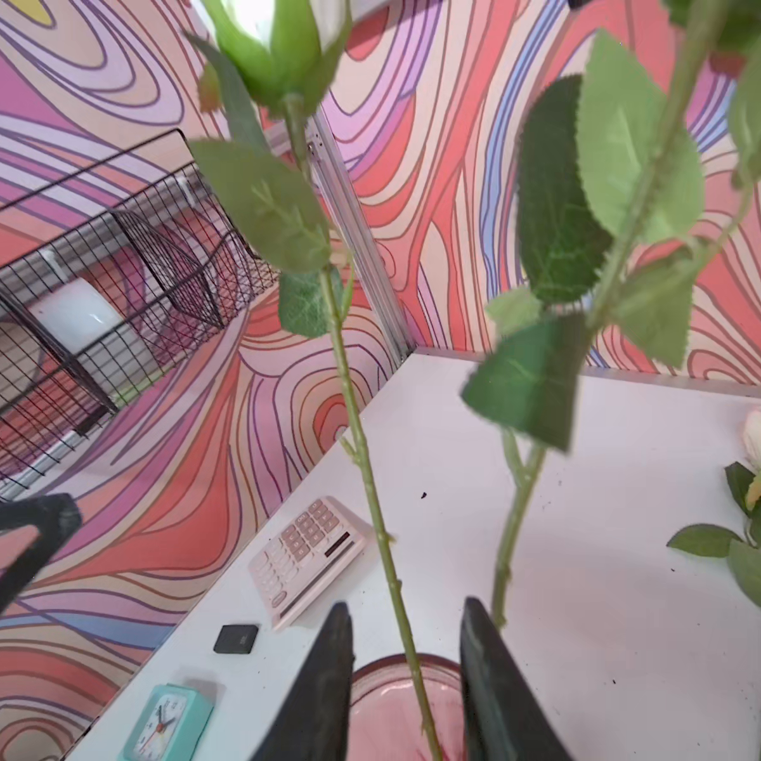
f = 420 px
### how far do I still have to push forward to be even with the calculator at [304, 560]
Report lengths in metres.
0.281

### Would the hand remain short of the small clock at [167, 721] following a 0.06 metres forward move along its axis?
yes

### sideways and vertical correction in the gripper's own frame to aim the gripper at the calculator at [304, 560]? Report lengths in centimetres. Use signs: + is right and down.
[-10.1, 29.8]

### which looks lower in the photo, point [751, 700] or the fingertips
point [751, 700]

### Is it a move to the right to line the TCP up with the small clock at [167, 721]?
no

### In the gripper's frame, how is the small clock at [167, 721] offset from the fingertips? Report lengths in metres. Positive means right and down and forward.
[-0.212, 0.359, 0.160]

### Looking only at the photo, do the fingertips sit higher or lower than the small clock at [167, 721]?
higher

